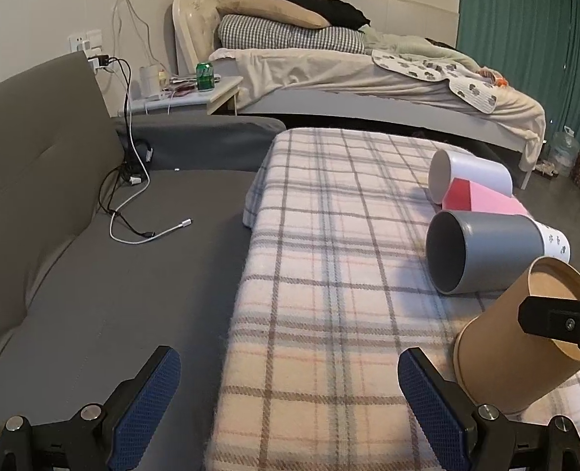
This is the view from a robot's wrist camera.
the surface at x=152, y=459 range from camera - 28.4 centimetres
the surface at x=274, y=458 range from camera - 13.8 centimetres
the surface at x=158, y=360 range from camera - 8.9 centimetres
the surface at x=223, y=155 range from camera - 83.6 centimetres
